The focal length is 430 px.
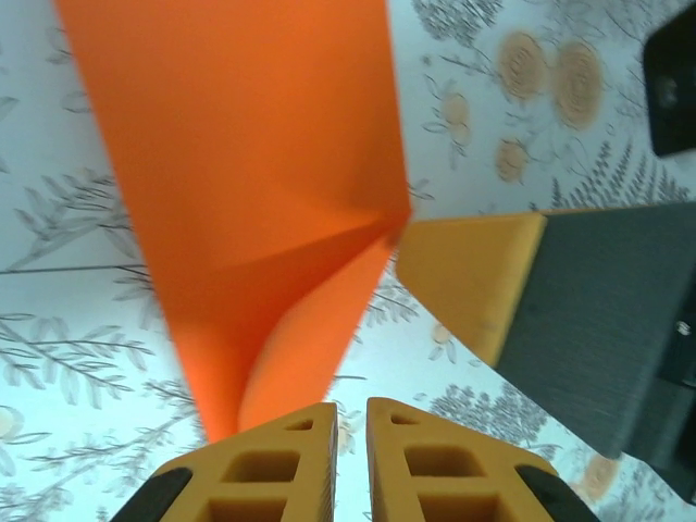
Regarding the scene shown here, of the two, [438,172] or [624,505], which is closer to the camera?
[438,172]

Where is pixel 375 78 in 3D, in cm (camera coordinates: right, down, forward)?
(1.1, -6.3, 14.7)

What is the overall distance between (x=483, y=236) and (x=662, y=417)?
5.6cm

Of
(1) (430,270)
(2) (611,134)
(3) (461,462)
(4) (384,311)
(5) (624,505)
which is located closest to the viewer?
(3) (461,462)

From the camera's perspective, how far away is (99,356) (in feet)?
0.389

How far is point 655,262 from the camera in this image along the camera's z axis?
0.286 feet

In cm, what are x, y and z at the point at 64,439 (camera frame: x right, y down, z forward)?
(-7.7, 5.0, 11.8)

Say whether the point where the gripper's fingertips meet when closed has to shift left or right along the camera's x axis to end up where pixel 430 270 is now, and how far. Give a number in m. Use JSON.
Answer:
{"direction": "right", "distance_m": 0.020}

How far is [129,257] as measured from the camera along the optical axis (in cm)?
11.9

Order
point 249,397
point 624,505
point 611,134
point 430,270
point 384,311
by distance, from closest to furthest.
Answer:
point 430,270 < point 249,397 < point 384,311 < point 611,134 < point 624,505

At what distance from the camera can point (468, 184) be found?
177 mm

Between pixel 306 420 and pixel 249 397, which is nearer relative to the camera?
pixel 306 420

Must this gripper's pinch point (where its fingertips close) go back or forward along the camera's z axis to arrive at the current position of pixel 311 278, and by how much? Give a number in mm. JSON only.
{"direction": "forward", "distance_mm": 54}

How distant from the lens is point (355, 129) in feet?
0.479

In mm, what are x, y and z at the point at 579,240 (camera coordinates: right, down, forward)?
(50, -4, 90)

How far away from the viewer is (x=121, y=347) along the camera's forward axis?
121mm

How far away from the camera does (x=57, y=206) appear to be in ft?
0.356

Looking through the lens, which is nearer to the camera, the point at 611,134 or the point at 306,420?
the point at 306,420

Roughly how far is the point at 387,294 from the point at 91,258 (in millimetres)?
100

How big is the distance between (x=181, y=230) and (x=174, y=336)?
0.105 ft

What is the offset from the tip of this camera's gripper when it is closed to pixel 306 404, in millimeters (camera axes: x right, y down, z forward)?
(-15, 17, 61)

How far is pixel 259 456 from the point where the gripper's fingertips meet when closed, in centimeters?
2.7

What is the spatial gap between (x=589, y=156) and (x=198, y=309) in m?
0.202

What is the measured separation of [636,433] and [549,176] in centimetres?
13.6

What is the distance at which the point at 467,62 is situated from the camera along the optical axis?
16.7cm

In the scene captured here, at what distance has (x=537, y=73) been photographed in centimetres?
18.8
